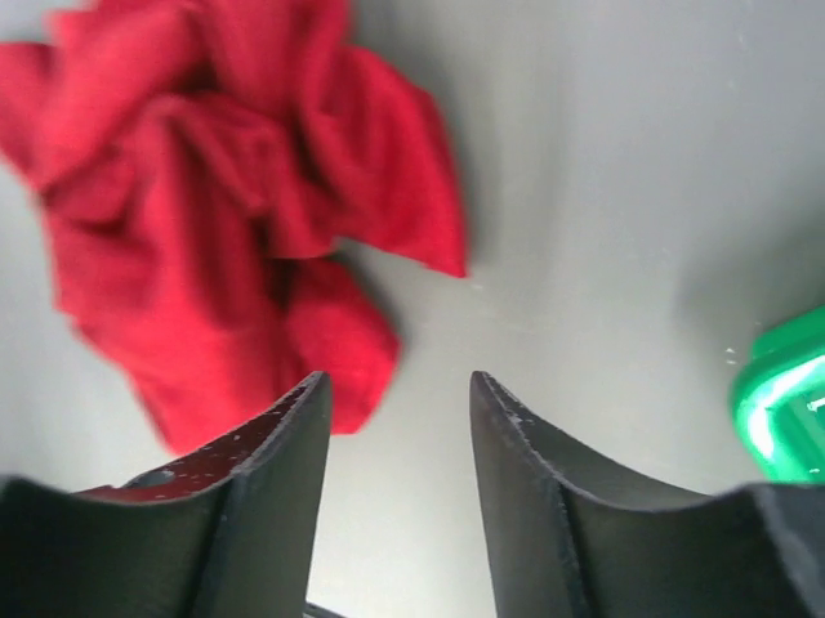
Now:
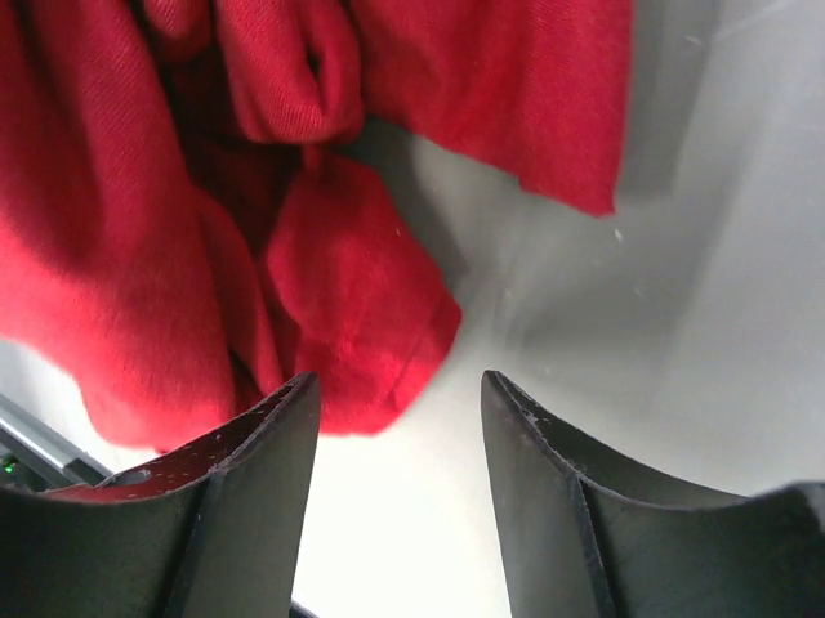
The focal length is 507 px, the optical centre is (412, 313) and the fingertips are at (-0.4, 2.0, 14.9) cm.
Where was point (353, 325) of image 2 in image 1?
[337, 357]
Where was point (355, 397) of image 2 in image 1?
[341, 405]
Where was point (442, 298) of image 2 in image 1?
[389, 335]
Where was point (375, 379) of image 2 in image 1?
[354, 390]
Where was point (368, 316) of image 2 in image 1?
[346, 350]
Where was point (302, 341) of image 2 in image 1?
[307, 371]
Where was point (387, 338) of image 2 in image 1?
[359, 362]
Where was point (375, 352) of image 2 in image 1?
[352, 372]
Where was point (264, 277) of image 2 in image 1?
[285, 333]
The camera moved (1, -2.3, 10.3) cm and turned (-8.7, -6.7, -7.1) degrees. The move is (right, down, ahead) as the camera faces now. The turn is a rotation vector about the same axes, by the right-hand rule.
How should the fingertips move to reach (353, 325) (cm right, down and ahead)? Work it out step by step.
Same point in image 1: (337, 357)
Lens distortion: small
With the camera's turn undone = (337, 357) rotated by (8.7, 6.7, 7.1) degrees = (397, 274)
Shift in y = 274 - 325 = -51 px
Pixels from centre = 274 - 313 = -39 px
Depth = (focal length * move down - pixels from centre * move ahead) / shift = (507 * (-2.3) - (-39) * 10.3) / (-51) = (-1166.1 - (-401.7)) / (-51) = -764.4 / (-51) = 15.0 cm
Right of the camera = (x - centre x) * depth / focal length = (353 - 412) * 15.0 / 507 = -1.7 cm
Down from the camera = (y - centre y) * depth / focal length = (325 - 313) * 15.0 / 507 = 0.4 cm
Offset = (right, down, depth) - fingertips = (-1.7, 0.4, 15.0) - (-0.4, 2.0, 14.9) = (-1.3, -1.6, 0.1) cm
Between the fingers? maybe
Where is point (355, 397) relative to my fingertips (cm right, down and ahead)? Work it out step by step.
Same point in image 1: (341, 405)
Lens distortion: small
With the camera's turn undone = (341, 405) rotated by (8.7, 6.7, 7.1) degrees = (395, 321)
Shift in y = 321 - 397 = -76 px
Pixels from centre = 321 - 313 = 8 px
Depth = (focal length * move down - pixels from centre * move ahead) / shift = (507 * (-2.3) - 8 * 10.3) / (-76) = (-1166.1 - 82.4) / (-76) = -1248.5 / (-76) = 16.4 cm
Right of the camera = (x - centre x) * depth / focal length = (355 - 412) * 16.4 / 507 = -1.8 cm
Down from the camera = (y - centre y) * depth / focal length = (397 - 313) * 16.4 / 507 = 2.7 cm
Offset = (right, down, depth) - fingertips = (-1.8, 2.7, 16.4) - (-0.4, 2.0, 14.9) = (-1.4, 0.7, 1.5) cm
Between the fingers? maybe
